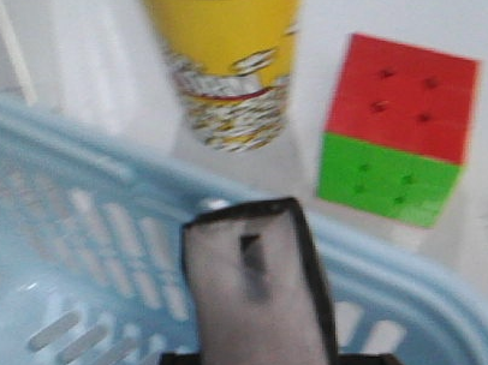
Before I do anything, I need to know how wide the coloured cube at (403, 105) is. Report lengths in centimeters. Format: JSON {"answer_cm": 8.5}
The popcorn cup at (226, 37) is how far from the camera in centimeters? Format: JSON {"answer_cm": 33.4}
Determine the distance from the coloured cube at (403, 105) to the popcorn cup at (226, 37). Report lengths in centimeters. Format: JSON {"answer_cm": 12.0}
